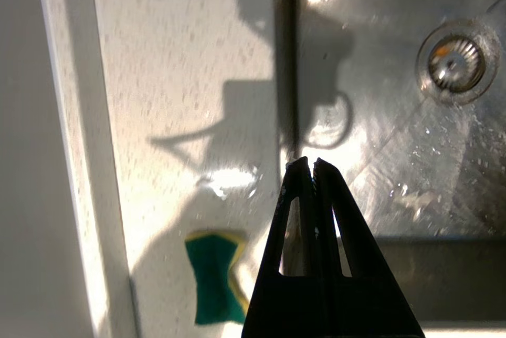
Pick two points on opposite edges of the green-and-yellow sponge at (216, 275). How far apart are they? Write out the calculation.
Actual size ≈ 9.3 cm
Opposite edges: (215, 229), (219, 323)
Size in pixels = √((219 - 215)² + (323 - 229)²) = 94 px
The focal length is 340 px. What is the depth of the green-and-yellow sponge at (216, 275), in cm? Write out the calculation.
Depth = focal length × actual size / size in pixels = 340 × 9.3 / 94 = 33.6 cm
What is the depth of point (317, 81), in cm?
51.8
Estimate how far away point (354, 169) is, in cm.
54.1
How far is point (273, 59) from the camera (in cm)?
29.9
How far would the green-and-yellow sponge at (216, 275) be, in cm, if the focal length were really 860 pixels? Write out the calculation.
Depth = focal length × actual size / size in pixels = 860 × 9.3 / 94 = 85.1 cm
